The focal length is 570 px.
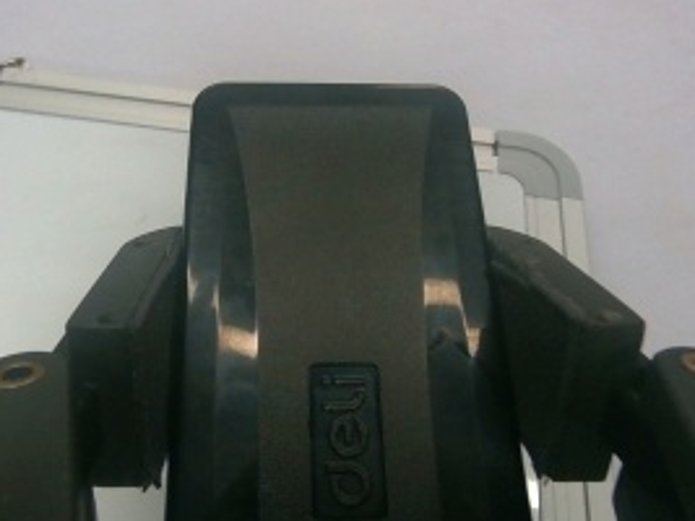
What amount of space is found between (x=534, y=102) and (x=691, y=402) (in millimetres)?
174

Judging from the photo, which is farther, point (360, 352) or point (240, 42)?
point (240, 42)

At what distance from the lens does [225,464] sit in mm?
72

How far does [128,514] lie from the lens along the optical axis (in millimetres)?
124

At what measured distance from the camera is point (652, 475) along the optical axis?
2.64 inches

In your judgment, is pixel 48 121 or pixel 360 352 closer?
pixel 360 352

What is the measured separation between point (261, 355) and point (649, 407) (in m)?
0.049

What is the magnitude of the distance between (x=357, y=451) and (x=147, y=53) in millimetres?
192

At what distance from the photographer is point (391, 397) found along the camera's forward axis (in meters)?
0.078

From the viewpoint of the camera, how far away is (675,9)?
0.857ft

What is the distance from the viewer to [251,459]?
72 mm

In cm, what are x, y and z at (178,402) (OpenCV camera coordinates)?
(-2.4, 2.0, 7.7)

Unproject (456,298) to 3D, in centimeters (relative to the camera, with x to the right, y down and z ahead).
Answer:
(1.6, 0.6, 8.6)

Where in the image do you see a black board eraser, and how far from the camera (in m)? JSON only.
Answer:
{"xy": [337, 264], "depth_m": 0.087}

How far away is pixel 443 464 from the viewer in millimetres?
74

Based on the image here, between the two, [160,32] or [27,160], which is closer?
[27,160]

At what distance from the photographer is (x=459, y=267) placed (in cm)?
8.9

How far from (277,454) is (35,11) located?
228 millimetres
